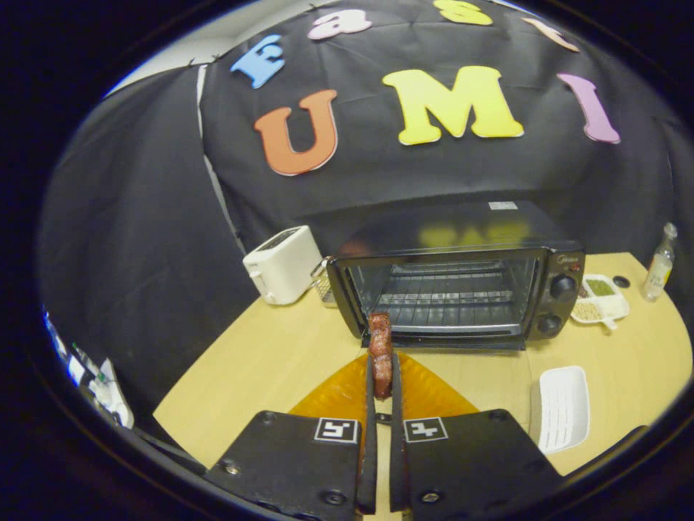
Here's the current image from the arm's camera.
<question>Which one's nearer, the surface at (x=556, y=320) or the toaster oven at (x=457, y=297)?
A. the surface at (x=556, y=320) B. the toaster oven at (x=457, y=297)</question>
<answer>A</answer>
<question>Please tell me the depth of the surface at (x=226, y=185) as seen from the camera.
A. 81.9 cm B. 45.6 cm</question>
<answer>A</answer>
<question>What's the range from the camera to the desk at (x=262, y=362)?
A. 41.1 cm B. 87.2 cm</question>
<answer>A</answer>
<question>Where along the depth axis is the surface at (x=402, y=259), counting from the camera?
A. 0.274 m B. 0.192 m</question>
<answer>A</answer>
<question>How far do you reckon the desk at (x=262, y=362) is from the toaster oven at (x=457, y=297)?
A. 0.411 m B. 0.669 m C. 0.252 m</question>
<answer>A</answer>
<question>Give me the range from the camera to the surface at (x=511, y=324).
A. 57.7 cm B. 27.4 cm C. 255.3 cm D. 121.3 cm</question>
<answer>B</answer>
